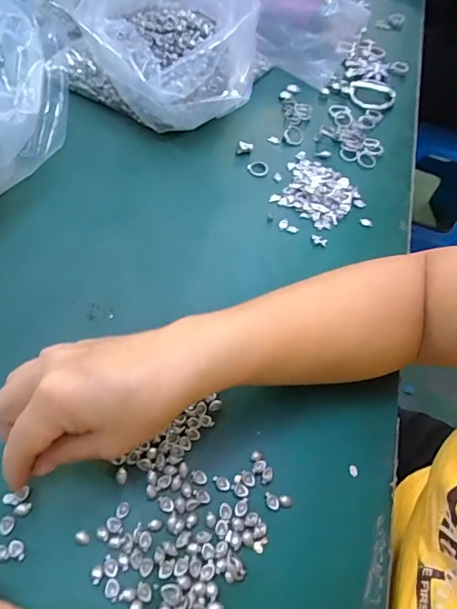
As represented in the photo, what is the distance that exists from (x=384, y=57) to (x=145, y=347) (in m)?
0.544

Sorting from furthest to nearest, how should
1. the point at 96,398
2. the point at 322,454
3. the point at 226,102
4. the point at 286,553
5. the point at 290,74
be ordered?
the point at 290,74 → the point at 226,102 → the point at 322,454 → the point at 286,553 → the point at 96,398

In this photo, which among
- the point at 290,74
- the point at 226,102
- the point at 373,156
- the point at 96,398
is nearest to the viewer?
the point at 96,398

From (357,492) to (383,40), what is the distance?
0.590 meters

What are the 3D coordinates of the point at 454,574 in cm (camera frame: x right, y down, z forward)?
(12.0, 14.4, 24.0)

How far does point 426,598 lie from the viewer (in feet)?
0.792

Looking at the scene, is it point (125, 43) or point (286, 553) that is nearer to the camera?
point (286, 553)

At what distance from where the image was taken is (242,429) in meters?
0.324

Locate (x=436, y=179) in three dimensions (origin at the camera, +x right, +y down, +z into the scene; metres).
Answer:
(0.610, -0.368, 1.319)

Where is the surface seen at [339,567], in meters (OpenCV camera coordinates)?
(0.070, 0.167, 0.286)

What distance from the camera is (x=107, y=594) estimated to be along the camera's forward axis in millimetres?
257

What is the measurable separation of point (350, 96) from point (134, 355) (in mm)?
464

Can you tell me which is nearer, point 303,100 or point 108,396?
point 108,396

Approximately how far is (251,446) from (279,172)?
0.293 metres

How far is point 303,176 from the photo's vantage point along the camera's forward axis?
18.45 inches

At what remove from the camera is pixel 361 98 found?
1.804 ft

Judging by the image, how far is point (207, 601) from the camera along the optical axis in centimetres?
26.1

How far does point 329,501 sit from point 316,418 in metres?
0.058

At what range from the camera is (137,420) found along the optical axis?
241mm

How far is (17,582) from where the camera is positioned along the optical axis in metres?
0.256

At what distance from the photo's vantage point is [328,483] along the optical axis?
0.310m

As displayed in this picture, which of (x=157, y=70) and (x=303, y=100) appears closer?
(x=157, y=70)
